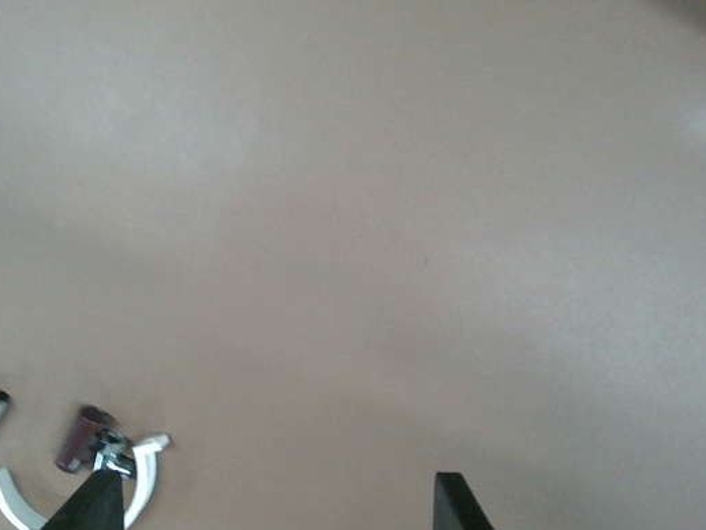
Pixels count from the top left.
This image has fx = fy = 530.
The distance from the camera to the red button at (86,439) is 0.511 m.
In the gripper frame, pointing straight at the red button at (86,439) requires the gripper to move down.
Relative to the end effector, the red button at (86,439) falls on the left.
